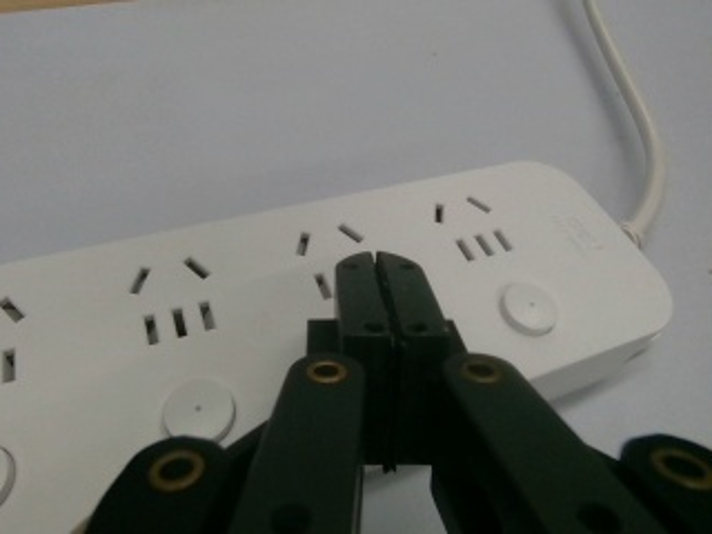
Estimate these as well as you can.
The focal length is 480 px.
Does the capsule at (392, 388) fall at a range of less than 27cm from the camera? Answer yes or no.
I don't see any capsule in this image.
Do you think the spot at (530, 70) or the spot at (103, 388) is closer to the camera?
the spot at (103, 388)
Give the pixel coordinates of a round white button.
(530, 308)
